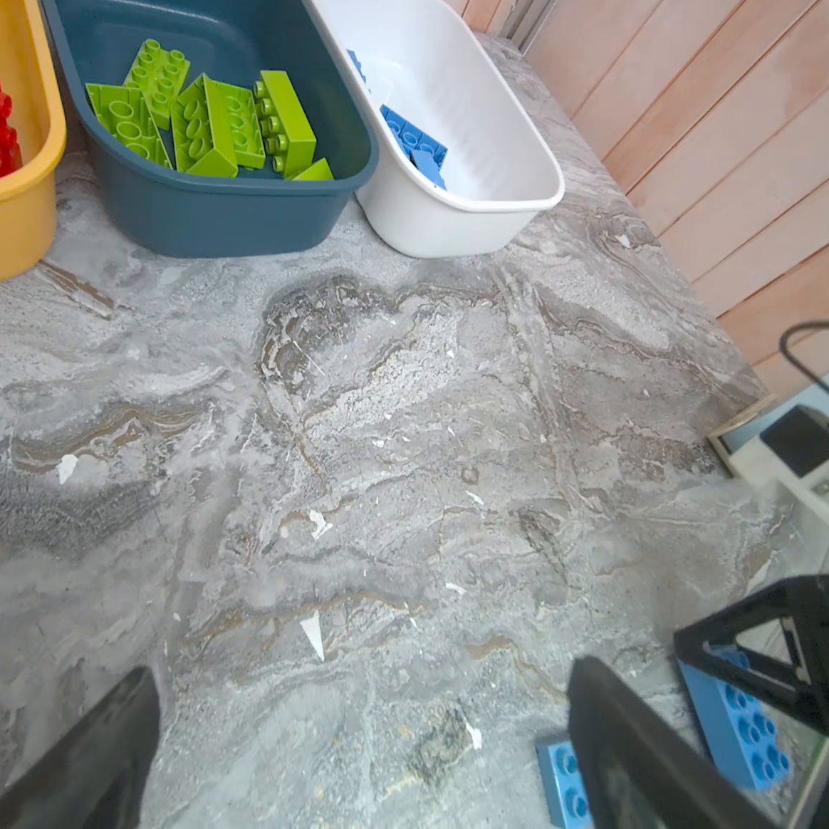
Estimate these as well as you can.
Which side of the photo is the dark teal tub at column 238, row 20 on, left or right?
left

Would the dark teal tub at column 238, row 20 be cut away before the middle if you cropped the photo bit by bit from its left side?
yes

Which side edge of the image is the blue brick at column 736, row 726 close to, left or right?
right

